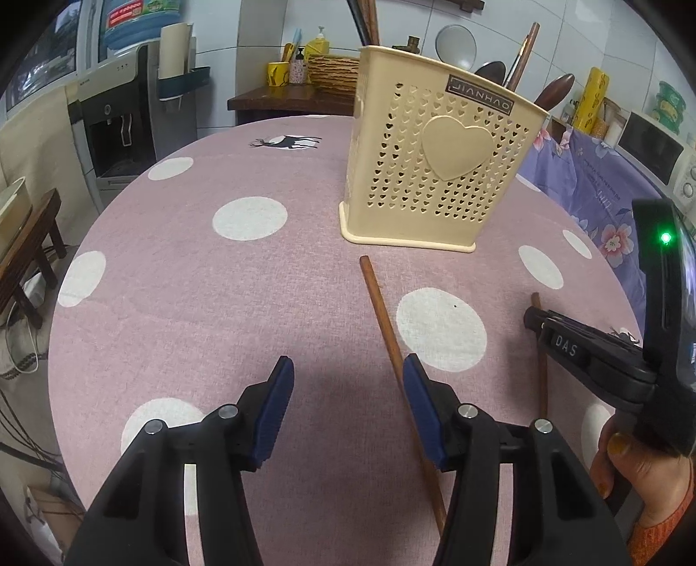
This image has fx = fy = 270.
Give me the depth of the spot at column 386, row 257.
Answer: 21.9 cm.
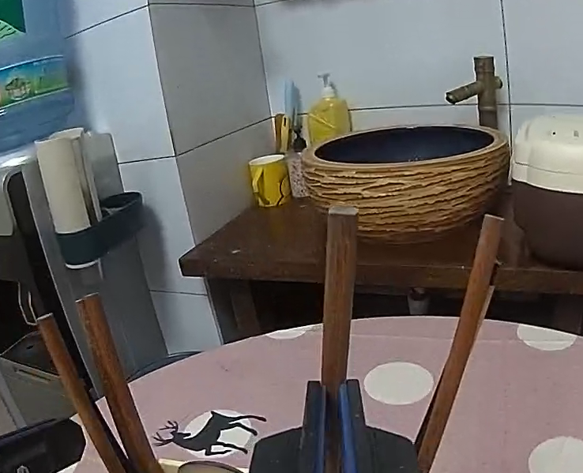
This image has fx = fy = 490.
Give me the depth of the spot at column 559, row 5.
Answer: 85.6 cm.
